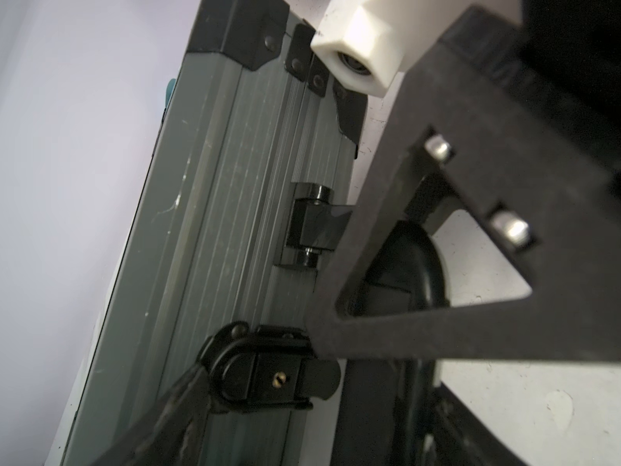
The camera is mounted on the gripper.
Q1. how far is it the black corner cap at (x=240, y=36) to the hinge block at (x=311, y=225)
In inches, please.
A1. 3.0 in

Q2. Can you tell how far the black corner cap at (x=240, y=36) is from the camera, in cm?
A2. 10.4 cm

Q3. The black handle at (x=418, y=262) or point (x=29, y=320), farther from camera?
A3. point (x=29, y=320)

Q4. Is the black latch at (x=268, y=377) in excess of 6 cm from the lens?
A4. yep

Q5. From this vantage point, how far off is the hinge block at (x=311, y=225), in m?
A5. 0.112 m

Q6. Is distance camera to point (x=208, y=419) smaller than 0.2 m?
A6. yep

